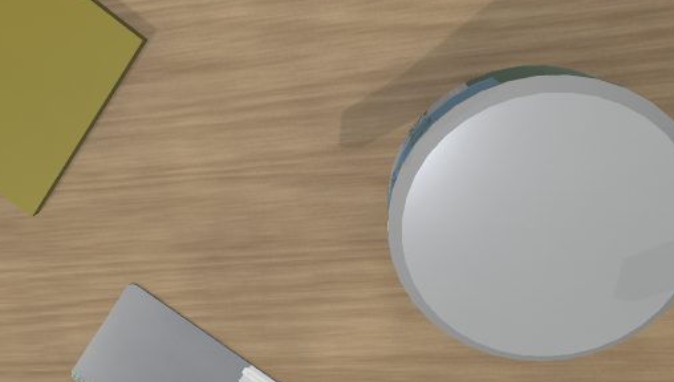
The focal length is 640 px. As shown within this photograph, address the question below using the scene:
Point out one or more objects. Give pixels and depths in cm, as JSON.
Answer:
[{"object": "can", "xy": [545, 212], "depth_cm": 18.1}]

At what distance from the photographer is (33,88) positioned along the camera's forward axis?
212 millimetres

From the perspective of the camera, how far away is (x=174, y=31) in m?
0.209

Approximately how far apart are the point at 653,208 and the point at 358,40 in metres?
0.097

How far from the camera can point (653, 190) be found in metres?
0.177

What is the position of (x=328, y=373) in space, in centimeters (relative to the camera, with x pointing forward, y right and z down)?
(24.0, -0.4, 6.9)

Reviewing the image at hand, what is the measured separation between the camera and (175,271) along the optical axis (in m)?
0.234

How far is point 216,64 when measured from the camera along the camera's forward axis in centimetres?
21.1

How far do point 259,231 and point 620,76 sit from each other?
12.5 cm

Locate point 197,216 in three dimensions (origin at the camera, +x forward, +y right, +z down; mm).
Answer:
(227, -51, 9)

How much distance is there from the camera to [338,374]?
0.788 ft

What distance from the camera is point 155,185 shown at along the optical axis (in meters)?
0.225

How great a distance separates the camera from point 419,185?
181 mm
